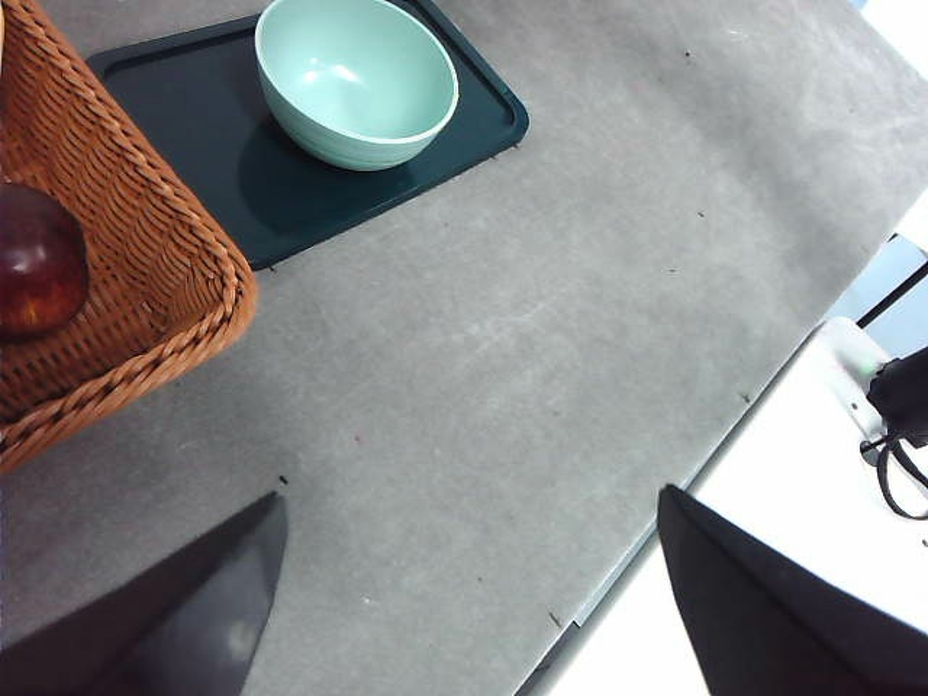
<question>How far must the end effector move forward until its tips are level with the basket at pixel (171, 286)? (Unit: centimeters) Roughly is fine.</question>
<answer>About 20 cm.</answer>
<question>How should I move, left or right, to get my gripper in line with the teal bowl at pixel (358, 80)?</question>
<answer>Left.</answer>
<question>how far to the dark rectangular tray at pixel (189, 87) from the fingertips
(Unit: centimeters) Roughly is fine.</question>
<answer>About 38 cm.</answer>
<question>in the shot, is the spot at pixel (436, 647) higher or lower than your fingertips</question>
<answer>Lower.</answer>
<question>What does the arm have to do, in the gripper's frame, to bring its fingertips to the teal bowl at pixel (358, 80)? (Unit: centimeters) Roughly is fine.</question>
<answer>Left by 8 cm, up by 8 cm, forward by 38 cm.</answer>
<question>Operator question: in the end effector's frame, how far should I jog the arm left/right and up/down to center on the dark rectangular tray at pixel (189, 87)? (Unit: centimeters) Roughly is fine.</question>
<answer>Left by 18 cm, up by 8 cm.</answer>
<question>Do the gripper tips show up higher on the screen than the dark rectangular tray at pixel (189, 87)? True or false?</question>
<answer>False.</answer>
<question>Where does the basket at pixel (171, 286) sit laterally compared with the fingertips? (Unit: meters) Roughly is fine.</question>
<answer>Left by 0.15 m.</answer>
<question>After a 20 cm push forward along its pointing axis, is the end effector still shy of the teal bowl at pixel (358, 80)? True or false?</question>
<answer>True.</answer>
